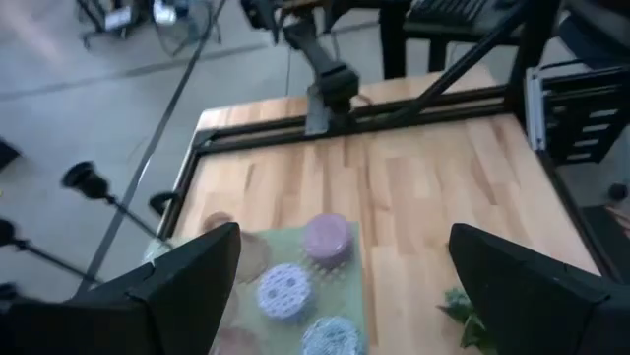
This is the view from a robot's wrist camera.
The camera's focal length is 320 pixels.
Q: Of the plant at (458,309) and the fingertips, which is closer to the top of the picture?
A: The fingertips are nearer the top of the picture than the plant at (458,309).
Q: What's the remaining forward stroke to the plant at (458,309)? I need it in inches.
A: 10.2in more.
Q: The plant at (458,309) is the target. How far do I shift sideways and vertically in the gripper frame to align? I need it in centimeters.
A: Move the gripper 18.5cm to the right and 26.3cm down.
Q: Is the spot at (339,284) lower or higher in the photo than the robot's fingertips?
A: In the photo, the spot at (339,284) appears lower than the robot's fingertips.
